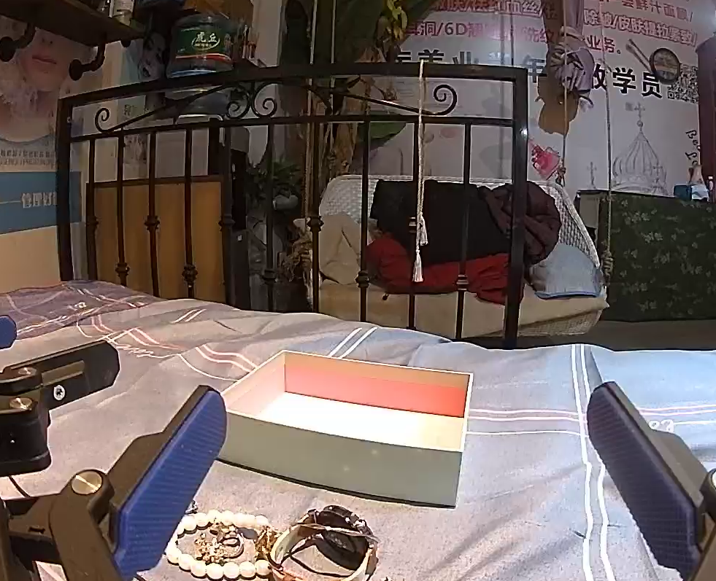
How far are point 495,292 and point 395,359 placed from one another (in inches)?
38.72

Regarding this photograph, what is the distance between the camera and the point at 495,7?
233.9 centimetres

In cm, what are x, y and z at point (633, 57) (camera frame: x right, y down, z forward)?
(177.9, -151.6, 224.4)

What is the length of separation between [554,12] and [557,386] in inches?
109.17

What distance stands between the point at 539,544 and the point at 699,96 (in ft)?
10.842

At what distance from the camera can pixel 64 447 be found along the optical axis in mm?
305

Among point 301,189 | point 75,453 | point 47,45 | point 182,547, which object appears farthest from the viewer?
point 301,189

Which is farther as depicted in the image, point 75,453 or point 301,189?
point 301,189

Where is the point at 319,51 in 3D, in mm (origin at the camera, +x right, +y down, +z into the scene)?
(-223, -1219, 2075)

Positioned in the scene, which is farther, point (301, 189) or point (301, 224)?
point (301, 189)

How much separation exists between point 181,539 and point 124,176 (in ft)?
3.718

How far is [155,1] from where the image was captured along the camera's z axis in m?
1.191

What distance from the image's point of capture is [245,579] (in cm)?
20.8

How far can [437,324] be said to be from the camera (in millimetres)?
1475

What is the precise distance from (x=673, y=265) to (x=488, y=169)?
1247 mm

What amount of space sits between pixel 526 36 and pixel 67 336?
2844 millimetres

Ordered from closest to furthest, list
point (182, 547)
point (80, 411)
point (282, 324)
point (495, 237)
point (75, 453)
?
point (182, 547)
point (75, 453)
point (80, 411)
point (282, 324)
point (495, 237)

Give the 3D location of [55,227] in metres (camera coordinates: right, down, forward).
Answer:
(-0.904, -0.166, 1.107)

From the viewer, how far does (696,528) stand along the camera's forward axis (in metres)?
0.054

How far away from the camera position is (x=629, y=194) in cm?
208.2

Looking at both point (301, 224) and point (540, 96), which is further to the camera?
point (540, 96)

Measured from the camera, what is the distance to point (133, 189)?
1074 mm

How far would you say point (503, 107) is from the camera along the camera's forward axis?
245.9 centimetres
